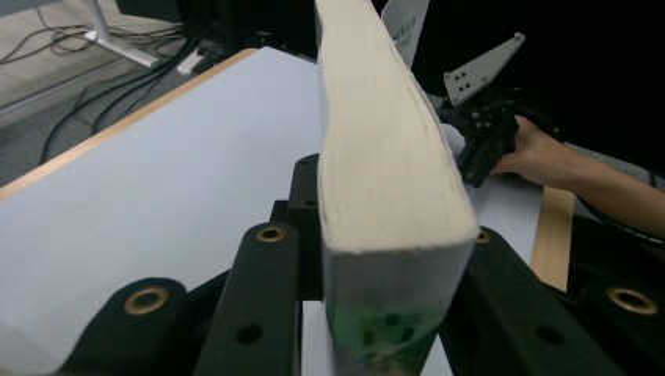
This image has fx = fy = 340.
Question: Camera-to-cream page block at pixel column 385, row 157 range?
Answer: 6.3 cm

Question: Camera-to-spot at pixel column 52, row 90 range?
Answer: 153.6 cm

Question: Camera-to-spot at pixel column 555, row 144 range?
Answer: 37.1 cm

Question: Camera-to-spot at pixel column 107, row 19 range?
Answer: 200.1 cm

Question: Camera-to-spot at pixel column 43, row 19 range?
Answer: 194.9 cm

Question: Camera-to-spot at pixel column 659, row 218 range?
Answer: 35.9 cm

